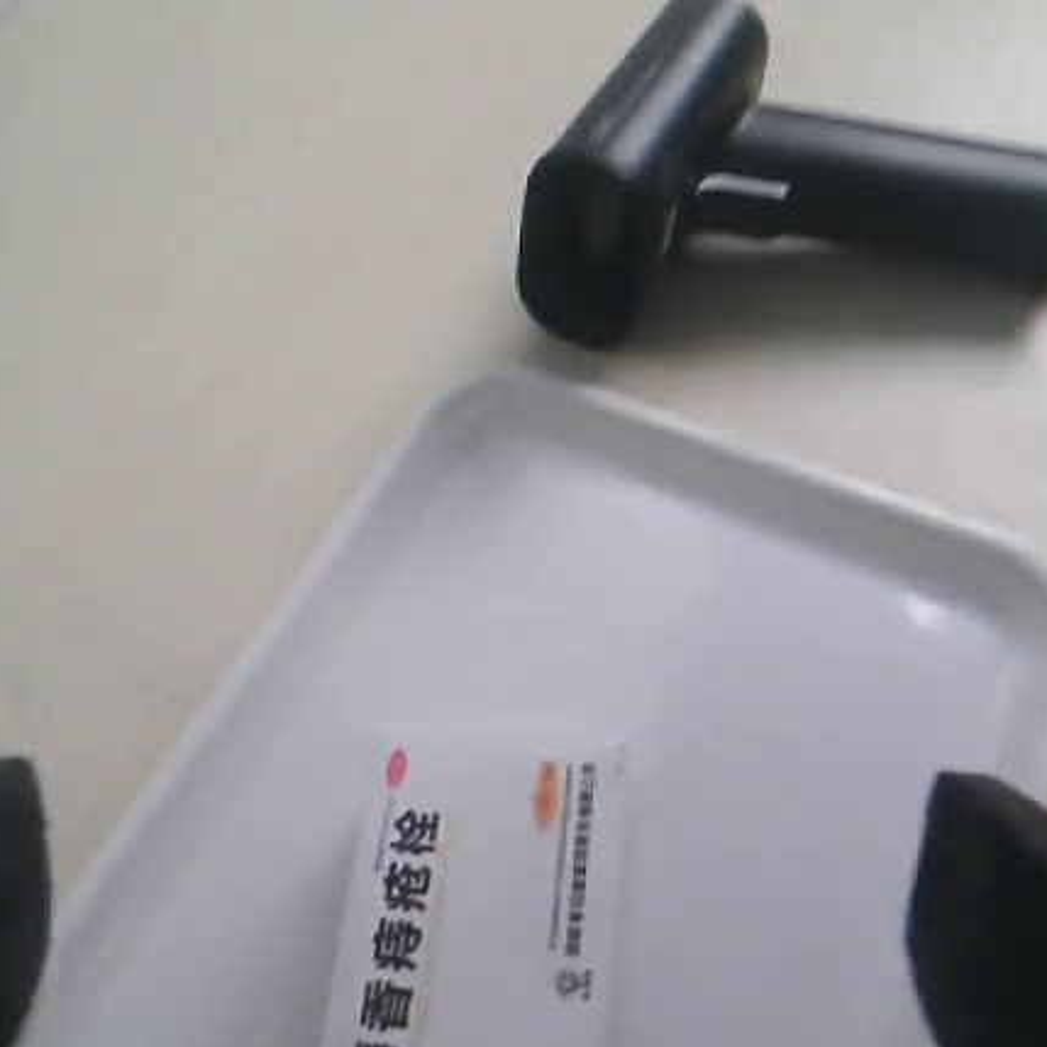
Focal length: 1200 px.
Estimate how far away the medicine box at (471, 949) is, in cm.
24.0
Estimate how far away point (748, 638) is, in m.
0.317
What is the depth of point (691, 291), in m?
0.387
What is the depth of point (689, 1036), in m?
0.266
